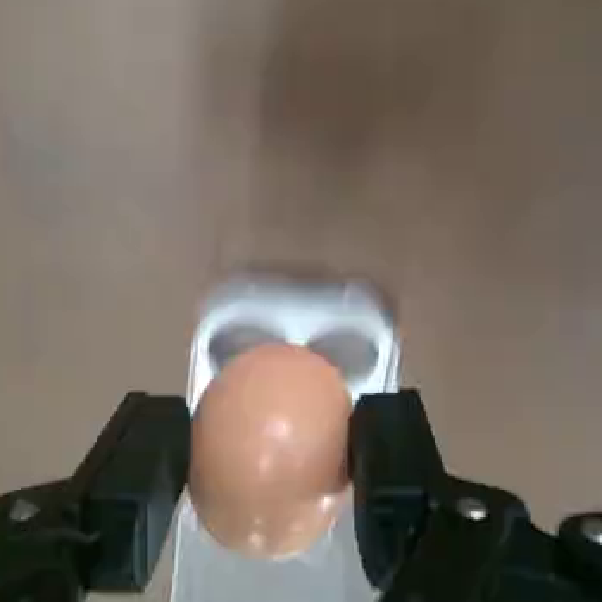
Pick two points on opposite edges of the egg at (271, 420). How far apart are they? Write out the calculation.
Real span ≈ 4.0 cm
Endpoints: (264, 556), (275, 344)
Apparent span = √((275 - 264)² + (556 - 344)²) = 212 px
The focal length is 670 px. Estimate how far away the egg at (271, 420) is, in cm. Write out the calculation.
Depth = focal length × real span / apparent span = 670 × 4.0 / 212 = 12.6 cm
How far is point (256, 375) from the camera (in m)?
0.132
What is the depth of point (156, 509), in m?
0.104
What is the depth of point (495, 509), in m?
0.096
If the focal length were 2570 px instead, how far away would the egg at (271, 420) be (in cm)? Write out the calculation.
Depth = focal length × real span / apparent span = 2570 × 4.0 / 212 = 48.5 cm
